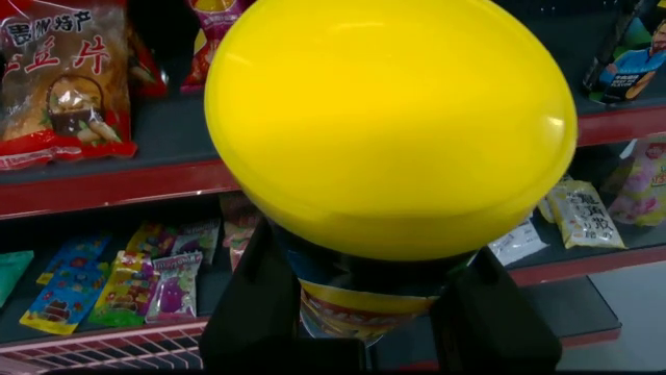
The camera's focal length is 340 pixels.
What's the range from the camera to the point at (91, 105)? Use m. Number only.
0.398

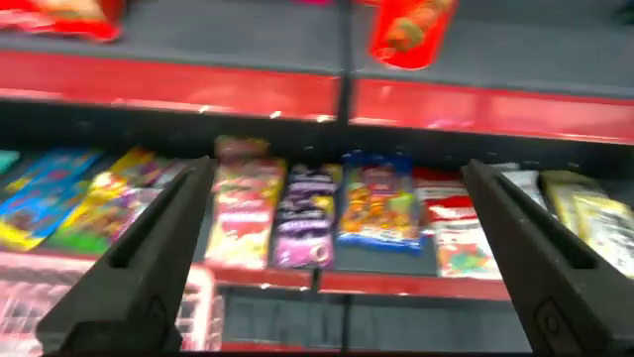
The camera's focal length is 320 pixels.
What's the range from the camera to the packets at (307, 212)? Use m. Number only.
0.661

